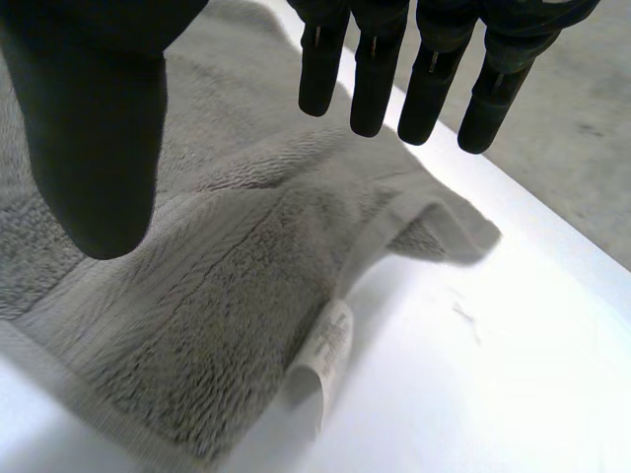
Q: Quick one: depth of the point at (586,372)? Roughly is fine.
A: 29 cm.
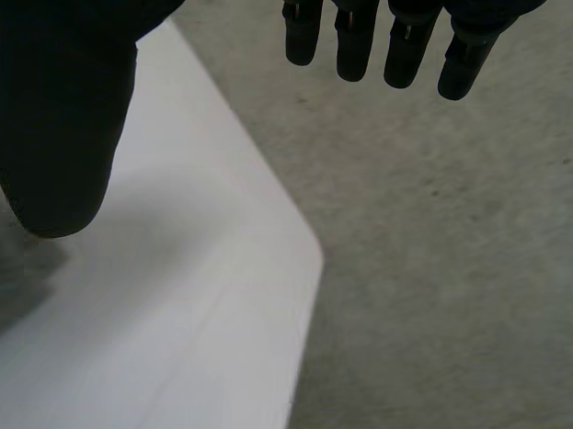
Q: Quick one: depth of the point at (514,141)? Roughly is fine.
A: 52 cm.
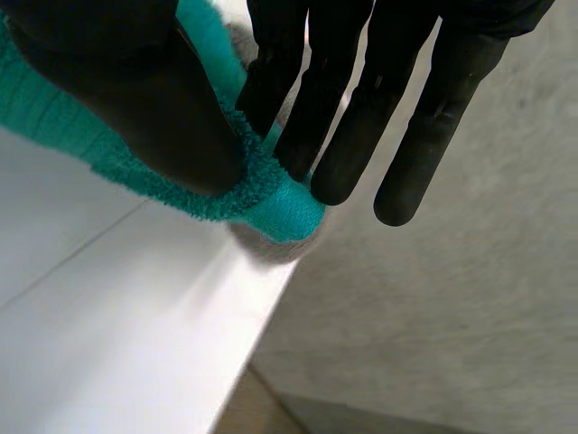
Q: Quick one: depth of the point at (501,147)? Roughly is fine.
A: 59 cm.
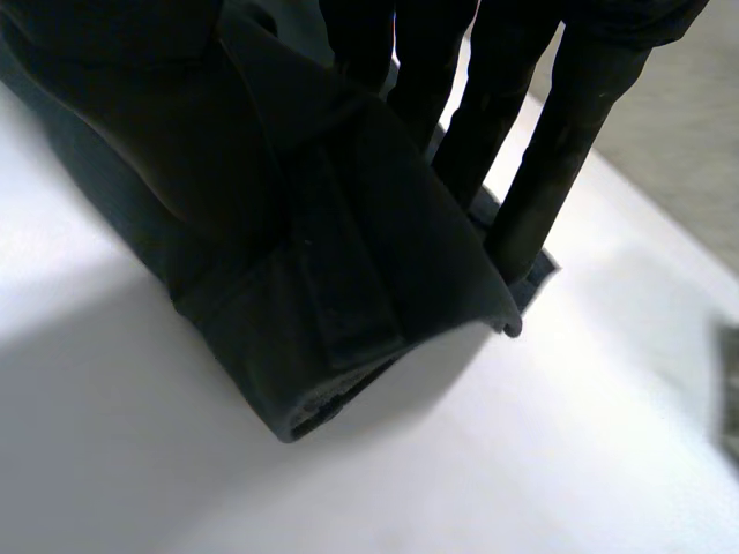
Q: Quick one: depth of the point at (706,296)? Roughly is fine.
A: 42 cm.
